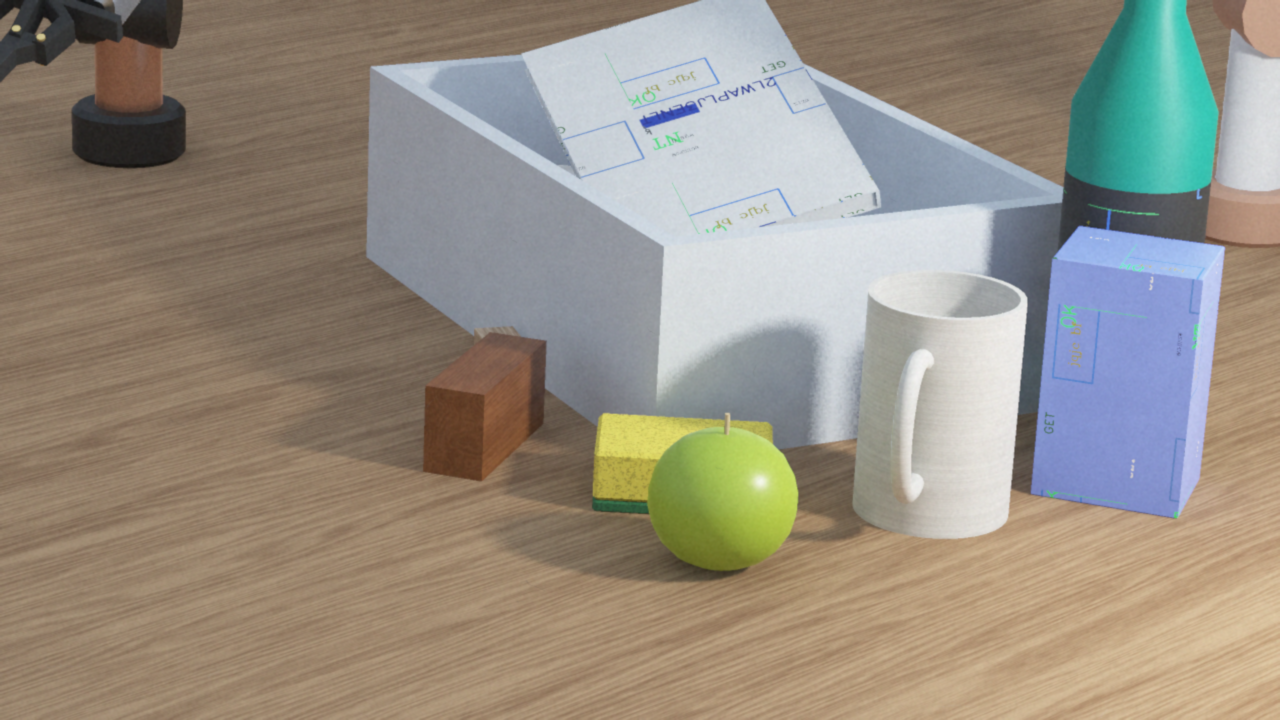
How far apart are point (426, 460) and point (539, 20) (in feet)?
3.278

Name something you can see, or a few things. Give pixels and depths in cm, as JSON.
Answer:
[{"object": "box", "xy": [1126, 371], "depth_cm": 165.3}, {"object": "book", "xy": [701, 121], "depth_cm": 186.2}]

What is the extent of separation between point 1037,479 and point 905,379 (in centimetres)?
14.4

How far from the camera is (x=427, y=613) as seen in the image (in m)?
1.513

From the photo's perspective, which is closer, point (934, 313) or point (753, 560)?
point (753, 560)

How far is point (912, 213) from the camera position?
1739mm

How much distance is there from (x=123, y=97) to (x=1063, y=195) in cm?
72.3

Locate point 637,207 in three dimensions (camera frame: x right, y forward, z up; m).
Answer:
(-0.001, 1.813, 0.084)

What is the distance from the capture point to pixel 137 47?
2.162 meters

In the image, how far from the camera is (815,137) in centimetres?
183.7

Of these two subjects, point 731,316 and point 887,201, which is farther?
point 887,201

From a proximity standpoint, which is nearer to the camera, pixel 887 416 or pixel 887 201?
pixel 887 416

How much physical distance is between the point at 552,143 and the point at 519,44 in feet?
1.709

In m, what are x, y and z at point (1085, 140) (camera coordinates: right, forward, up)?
(0.230, 1.696, 0.113)

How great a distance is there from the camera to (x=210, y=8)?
2.611m

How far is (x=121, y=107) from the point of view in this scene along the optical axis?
2.174 m

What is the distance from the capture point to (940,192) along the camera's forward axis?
188.7 cm

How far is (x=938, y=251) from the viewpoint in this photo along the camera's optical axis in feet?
5.720
